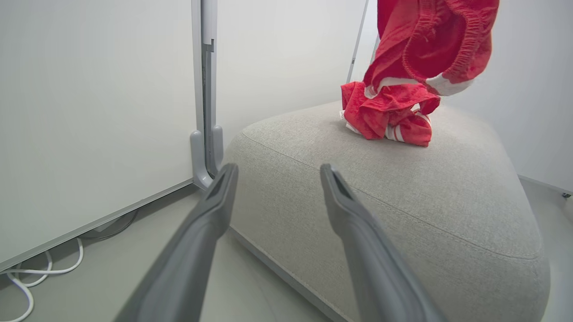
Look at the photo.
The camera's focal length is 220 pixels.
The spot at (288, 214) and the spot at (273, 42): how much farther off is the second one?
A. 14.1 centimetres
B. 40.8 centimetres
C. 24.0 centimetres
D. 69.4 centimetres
B
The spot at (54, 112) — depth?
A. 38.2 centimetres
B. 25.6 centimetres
A
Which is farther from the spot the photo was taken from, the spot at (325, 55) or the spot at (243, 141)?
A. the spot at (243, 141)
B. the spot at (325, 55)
B
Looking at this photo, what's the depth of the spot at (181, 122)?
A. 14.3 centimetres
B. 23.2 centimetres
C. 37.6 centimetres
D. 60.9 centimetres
D
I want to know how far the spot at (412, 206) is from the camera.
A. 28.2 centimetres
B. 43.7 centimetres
A
